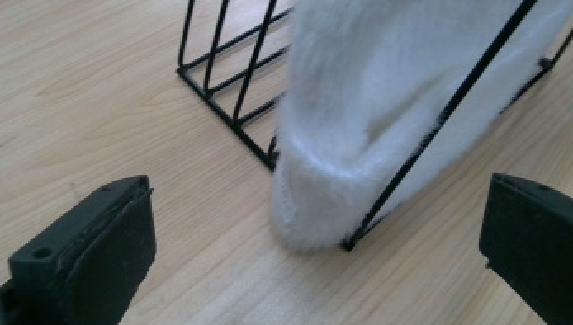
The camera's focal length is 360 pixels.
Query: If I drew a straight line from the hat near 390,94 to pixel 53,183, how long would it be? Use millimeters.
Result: 183
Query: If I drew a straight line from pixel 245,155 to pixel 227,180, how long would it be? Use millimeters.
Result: 19
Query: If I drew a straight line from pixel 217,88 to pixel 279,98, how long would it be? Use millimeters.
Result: 40
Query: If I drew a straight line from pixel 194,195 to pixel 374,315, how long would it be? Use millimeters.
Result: 107
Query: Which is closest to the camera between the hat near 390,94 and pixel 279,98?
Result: hat near 390,94
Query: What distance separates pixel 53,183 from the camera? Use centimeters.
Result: 20
